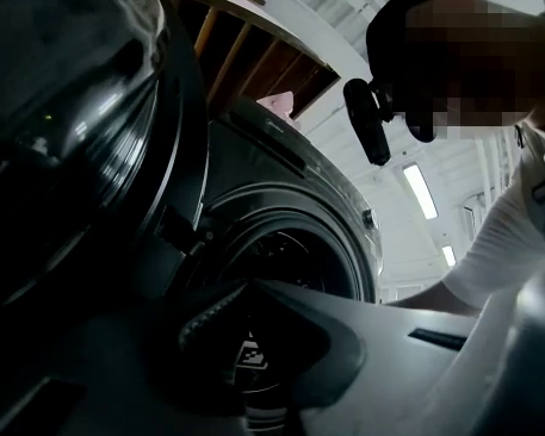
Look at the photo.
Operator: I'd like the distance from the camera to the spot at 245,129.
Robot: 29.9 cm
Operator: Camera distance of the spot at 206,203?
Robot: 23.1 cm
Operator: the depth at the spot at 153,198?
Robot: 12.1 cm
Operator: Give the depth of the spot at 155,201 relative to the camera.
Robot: 12.4 cm
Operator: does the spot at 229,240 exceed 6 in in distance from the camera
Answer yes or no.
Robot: yes
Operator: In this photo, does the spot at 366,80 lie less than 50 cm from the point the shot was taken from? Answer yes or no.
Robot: no
